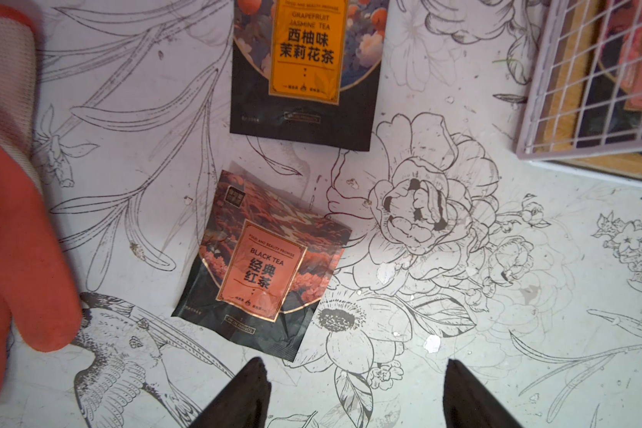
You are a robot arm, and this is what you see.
Any idea how wide the pink-label tea bag near (263, 264) is (centimetres)? -> Best guess: 7.5 cm.
Depth estimate for the orange-label tea bag near (305, 68), please. I need it in centimetres. -> About 13.6 cm.
